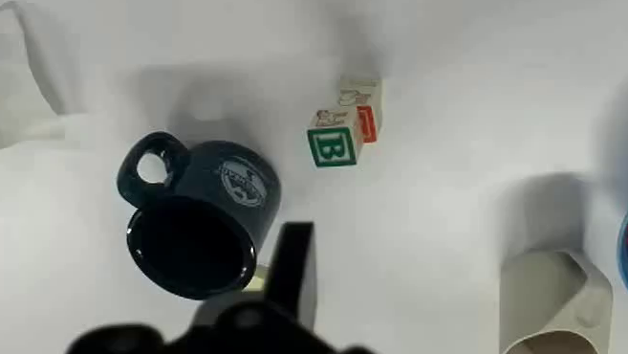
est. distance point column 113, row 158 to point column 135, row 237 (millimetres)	119
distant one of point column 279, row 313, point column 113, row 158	point column 113, row 158
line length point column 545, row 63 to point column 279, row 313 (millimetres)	434
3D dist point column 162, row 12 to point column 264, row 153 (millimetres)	142
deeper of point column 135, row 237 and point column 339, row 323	point column 339, row 323
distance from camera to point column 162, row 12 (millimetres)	555
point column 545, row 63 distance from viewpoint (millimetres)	502
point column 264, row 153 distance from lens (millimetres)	610
